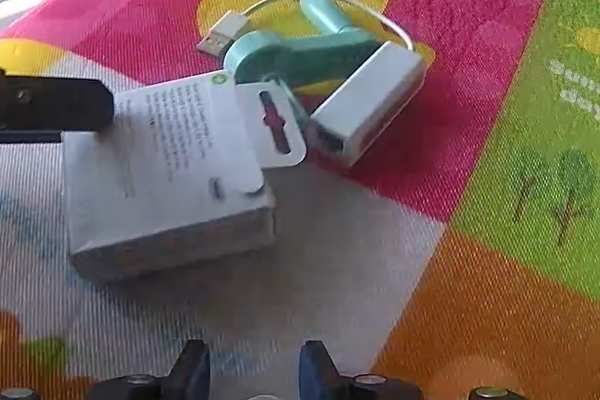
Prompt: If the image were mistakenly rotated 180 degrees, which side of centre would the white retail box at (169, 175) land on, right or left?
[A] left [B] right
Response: [B] right

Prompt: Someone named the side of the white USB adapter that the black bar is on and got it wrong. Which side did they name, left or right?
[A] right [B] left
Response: [A] right

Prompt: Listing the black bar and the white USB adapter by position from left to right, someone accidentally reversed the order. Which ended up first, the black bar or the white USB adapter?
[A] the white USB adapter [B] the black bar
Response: [A] the white USB adapter

